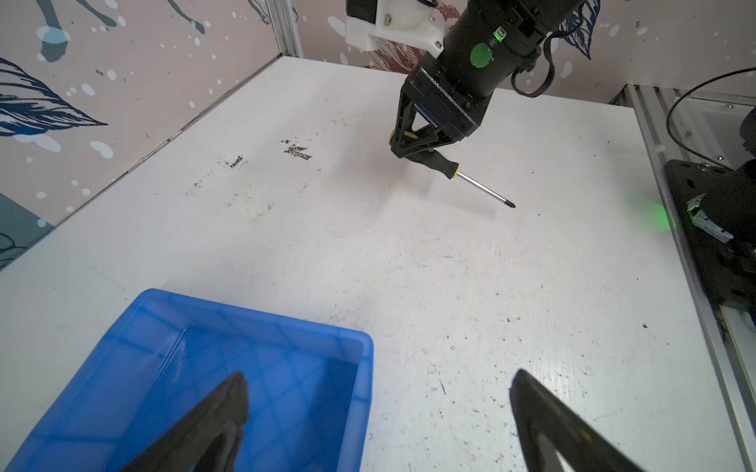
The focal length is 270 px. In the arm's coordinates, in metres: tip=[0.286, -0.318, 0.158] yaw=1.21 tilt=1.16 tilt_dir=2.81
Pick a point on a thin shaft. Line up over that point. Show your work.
Thin shaft: at (500, 197)
Spot straight below the gripper: (385, 428)
Gap right in the picture ≈ 0.151 m
Gap up in the picture ≈ 0.220 m
Picture right, in the arm's axes = (cos(yaw), sin(yaw)) = (cos(1.21), sin(1.21)) = (0.353, 0.936)
Picture up, in the arm's axes = (-sin(yaw), cos(yaw)) = (-0.936, 0.353)
Move = gap right * picture right + gap up * picture up = 0.151 * (0.353, 0.936) + 0.220 * (-0.936, 0.353) = (-0.153, 0.219) m
New position = tip + move = (0.286, -0.318) + (-0.153, 0.219) = (0.133, -0.099) m
Distance to move = sqrt((-0.153)^2 + 0.219^2) = 0.267 m
Lined up to begin with (within 0.02 m)? 0.267 >= 0.02, so no
